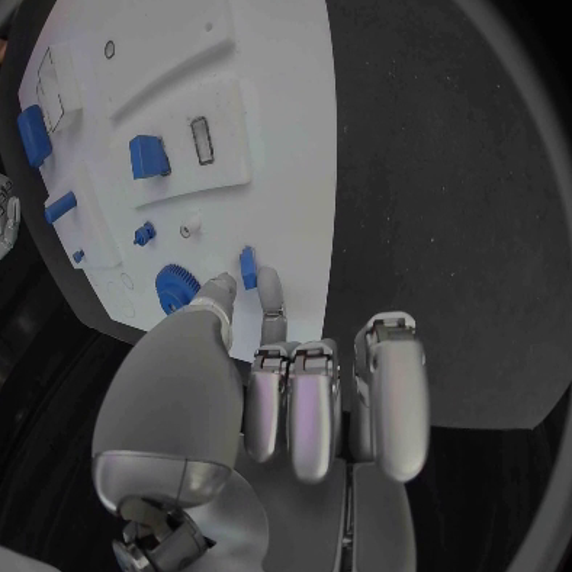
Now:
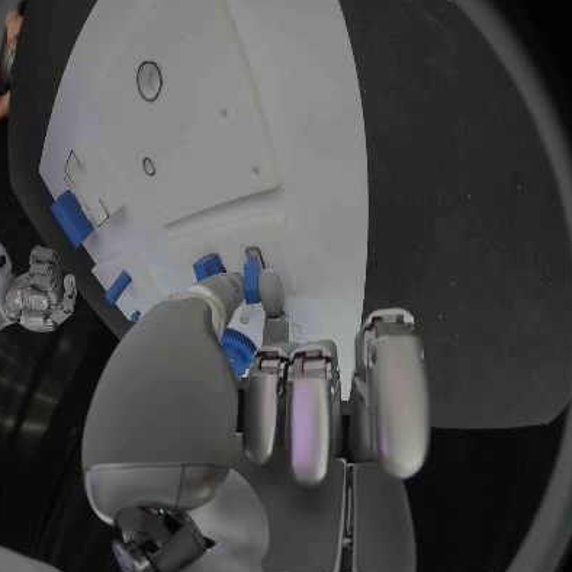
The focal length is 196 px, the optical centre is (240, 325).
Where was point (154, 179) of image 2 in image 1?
[112, 62]
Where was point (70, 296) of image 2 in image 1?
[12, 224]
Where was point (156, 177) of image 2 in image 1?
[114, 60]
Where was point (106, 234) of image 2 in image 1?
[62, 152]
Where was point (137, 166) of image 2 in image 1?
[99, 52]
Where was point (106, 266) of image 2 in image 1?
[57, 192]
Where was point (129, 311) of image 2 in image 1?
[74, 252]
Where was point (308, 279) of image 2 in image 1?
[264, 164]
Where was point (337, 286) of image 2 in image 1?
[301, 174]
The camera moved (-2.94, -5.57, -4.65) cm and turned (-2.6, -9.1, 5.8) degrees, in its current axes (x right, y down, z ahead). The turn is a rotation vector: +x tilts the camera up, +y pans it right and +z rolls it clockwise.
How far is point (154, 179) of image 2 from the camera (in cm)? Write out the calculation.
Match in image 1: (112, 62)
Lens distortion: too large to triangulate
Depth ≈ 12.3 cm
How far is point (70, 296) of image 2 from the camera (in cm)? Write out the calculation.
Match in image 1: (12, 224)
Lens distortion: too large to triangulate
Depth ≈ 24.3 cm
